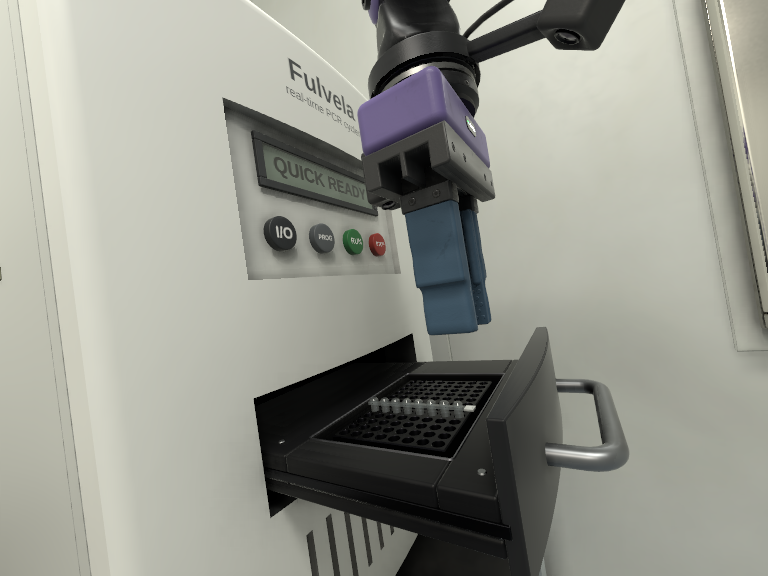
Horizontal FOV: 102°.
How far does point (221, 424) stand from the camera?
0.163 meters

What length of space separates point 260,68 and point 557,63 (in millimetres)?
536

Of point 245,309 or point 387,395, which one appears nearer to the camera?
point 245,309

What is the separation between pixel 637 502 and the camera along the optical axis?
1.637ft

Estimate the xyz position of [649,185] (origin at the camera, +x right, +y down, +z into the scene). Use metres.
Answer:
(0.402, -0.155, 0.469)

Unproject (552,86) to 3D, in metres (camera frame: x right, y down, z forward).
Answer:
(0.286, -0.342, 0.526)

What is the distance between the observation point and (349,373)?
34.0 cm

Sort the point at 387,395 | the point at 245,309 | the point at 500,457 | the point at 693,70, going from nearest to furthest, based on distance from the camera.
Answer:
1. the point at 500,457
2. the point at 245,309
3. the point at 387,395
4. the point at 693,70

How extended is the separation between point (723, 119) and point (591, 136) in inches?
5.91

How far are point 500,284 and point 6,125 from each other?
60.4cm

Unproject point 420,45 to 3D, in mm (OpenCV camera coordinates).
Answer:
(19, -129, 164)

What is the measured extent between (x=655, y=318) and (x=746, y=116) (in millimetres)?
278

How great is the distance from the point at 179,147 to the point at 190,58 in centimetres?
5.6

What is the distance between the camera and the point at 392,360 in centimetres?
36.8

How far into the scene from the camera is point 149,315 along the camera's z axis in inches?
5.74

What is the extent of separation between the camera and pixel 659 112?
0.458 m

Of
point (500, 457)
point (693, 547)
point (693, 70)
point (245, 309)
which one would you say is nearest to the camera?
point (500, 457)

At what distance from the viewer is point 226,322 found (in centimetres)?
17.1

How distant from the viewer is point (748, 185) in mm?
393

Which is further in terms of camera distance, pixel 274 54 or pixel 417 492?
pixel 274 54

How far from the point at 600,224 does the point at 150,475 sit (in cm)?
61.2

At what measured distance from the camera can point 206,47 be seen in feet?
0.602

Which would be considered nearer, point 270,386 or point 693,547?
point 270,386
